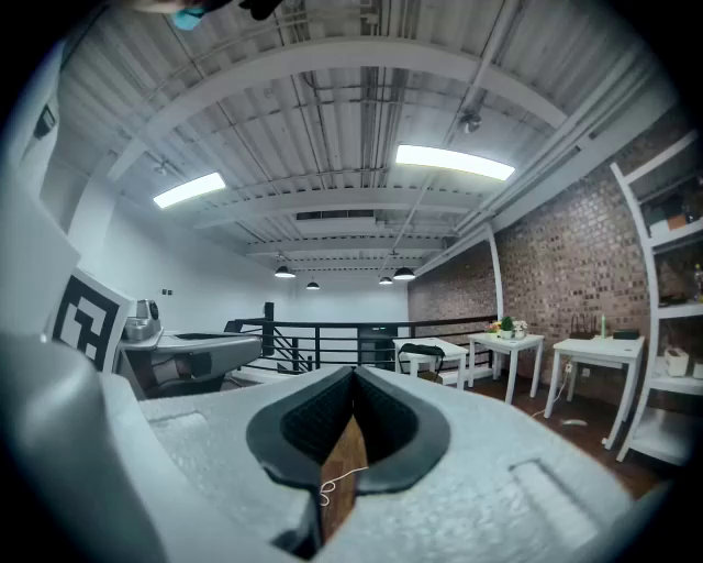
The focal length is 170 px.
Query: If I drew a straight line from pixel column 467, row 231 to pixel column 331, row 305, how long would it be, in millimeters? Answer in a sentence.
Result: Measured in 3D, the distance from pixel column 467, row 231 to pixel column 331, row 305 is 4965 mm.
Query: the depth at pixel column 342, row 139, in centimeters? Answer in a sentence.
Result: Seen from the camera, pixel column 342, row 139 lies at a depth of 151.3 cm.
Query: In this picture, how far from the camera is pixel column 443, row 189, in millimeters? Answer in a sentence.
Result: The z-distance from the camera to pixel column 443, row 189 is 2284 mm.
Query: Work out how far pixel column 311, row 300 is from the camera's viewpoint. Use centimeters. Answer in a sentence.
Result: From where the picture was taken, pixel column 311, row 300 is about 627.5 cm away.
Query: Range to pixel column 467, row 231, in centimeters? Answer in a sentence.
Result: The distance from the camera to pixel column 467, row 231 is 298.4 cm.
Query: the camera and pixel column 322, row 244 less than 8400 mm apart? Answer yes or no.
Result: yes
